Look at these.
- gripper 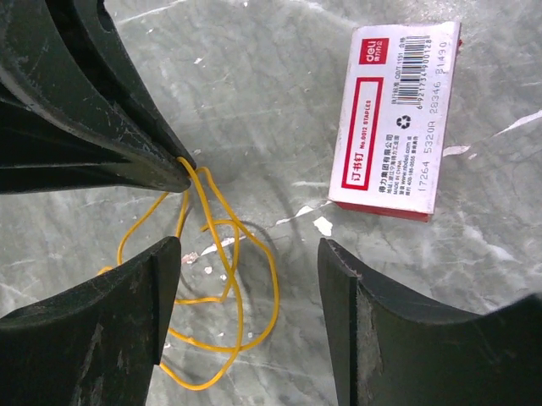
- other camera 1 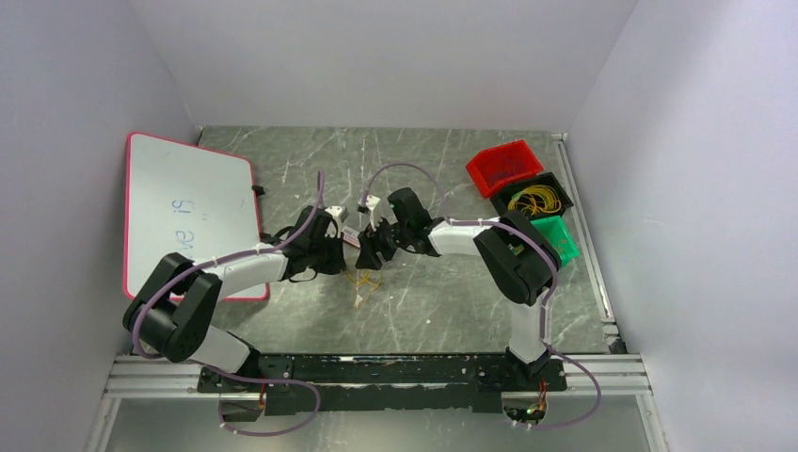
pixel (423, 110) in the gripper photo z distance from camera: 5.2 inches
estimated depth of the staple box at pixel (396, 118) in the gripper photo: 5.3 inches
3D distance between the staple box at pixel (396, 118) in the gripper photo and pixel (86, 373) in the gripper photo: 4.8 inches
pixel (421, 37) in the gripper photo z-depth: 5.2 inches
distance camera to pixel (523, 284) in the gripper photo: 5.2 inches
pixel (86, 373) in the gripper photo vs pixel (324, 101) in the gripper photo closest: Pixel (86, 373) in the gripper photo
